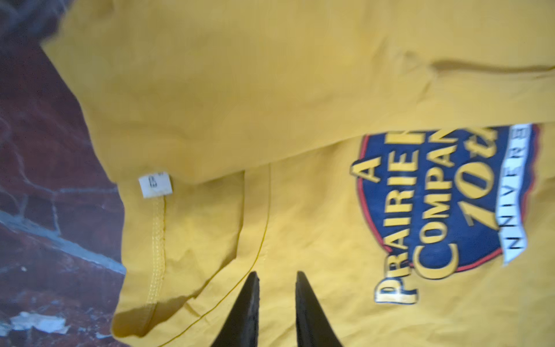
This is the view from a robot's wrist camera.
[INFO] distance from camera to the spot at x=120, y=323: 130 mm
[INFO] the spot at x=263, y=110 distance to camera: 123 mm
[INFO] the spot at x=414, y=196 depth from viewpoint: 147 mm
